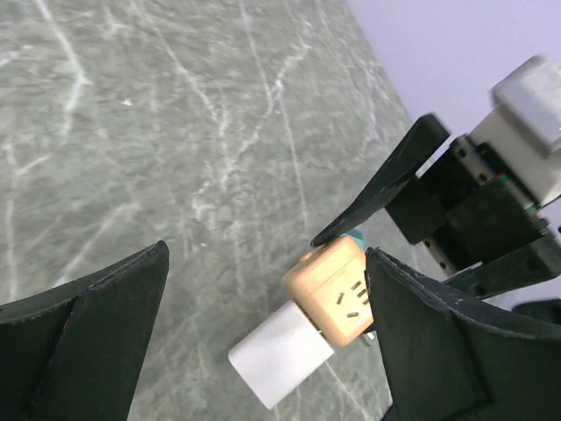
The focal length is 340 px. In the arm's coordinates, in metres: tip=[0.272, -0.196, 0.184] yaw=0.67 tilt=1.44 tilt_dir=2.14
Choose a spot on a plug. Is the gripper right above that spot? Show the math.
Plug: pixel (280, 355)
Going straight down, the gripper lands at: (144, 322)
Gap right in the picture ≈ 0.068 m
Gap up in the picture ≈ -0.027 m
Picture right, in the arm's axes = (cos(yaw), sin(yaw)) = (cos(0.67), sin(0.67)) = (0.784, 0.621)
Picture up, in the arm's axes = (-sin(yaw), cos(yaw)) = (-0.621, 0.784)
Move = gap right * picture right + gap up * picture up = 0.068 * (0.784, 0.621) + (-0.027) * (-0.621, 0.784) = (0.070, 0.021) m
Goal = tip + move = (0.272, -0.196) + (0.070, 0.021) = (0.342, -0.175) m
Length of the move = sqrt(0.070^2 + 0.021^2) = 0.073 m
Lined up (within 0.02 m)? 0.073 >= 0.02, so no
